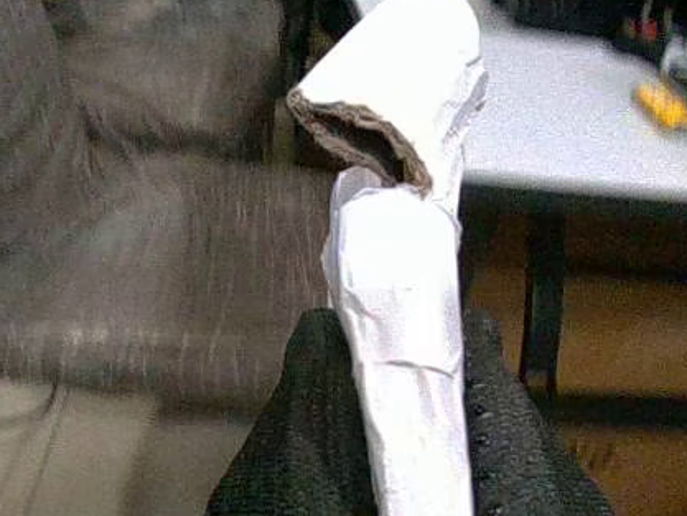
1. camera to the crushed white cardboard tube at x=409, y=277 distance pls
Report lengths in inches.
The crushed white cardboard tube at x=409, y=277 sits about 2.7 in away.
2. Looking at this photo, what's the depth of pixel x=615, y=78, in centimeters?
About 53.8 cm from the camera.
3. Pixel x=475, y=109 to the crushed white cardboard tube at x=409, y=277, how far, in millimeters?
approx 34 mm
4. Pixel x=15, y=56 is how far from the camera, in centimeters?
Close to 77.3 cm.
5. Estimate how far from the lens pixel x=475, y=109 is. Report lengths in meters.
It's 0.093 m away.
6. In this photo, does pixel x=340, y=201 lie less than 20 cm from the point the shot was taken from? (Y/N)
Y
